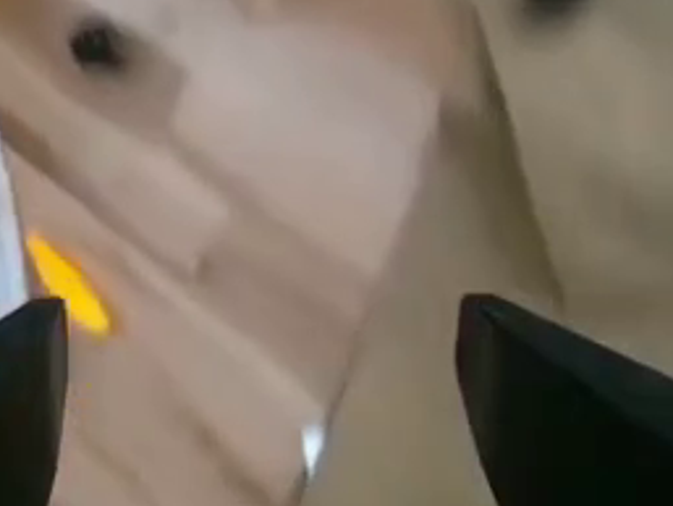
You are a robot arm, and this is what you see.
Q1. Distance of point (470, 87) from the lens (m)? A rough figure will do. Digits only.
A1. 0.33

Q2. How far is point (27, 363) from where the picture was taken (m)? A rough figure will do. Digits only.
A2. 0.08

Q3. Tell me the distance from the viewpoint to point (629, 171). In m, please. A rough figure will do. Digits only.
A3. 0.31

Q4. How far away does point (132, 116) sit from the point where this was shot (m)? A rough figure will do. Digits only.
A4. 0.39

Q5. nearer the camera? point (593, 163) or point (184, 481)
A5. point (593, 163)

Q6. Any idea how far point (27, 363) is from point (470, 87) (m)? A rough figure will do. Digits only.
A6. 0.27

